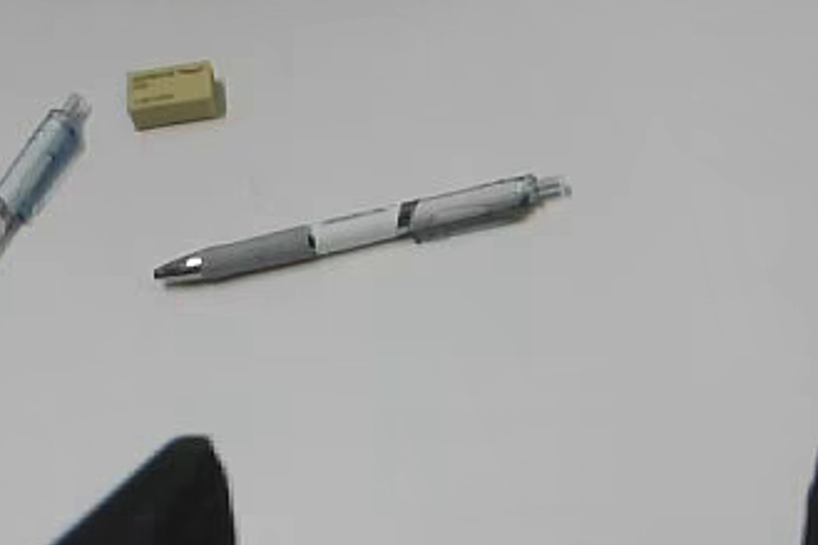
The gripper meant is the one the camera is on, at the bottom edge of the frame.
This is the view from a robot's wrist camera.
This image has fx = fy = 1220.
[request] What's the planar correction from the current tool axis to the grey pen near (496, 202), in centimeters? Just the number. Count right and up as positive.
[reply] -0.5, -8.4
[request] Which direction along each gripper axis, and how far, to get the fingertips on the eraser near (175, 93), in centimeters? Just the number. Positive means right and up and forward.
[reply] -12.6, -5.7, 35.2
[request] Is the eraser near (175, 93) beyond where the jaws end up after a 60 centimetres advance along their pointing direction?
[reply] no
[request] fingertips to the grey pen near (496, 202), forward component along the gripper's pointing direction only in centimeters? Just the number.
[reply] 30.3
